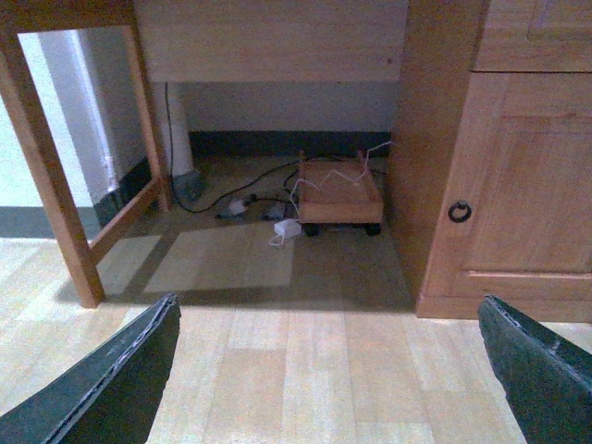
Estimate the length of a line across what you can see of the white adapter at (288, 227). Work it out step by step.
Physical span ≈ 7.4 cm
Opposite edges: (276, 232), (298, 224)
Span in the image = √((298 − 276)² + (232 − 224)²) = 23 px
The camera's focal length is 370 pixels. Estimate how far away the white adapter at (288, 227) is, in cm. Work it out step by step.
Depth = focal length × physical span / span in the image = 370 × 7.4 / 23 = 119.0 cm
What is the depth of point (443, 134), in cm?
70.6
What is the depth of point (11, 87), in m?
0.629
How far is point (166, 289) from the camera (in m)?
0.934
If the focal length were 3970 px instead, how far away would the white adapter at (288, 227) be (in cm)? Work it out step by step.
Depth = focal length × physical span / span in the image = 3970 × 7.4 / 23 = 1277.3 cm
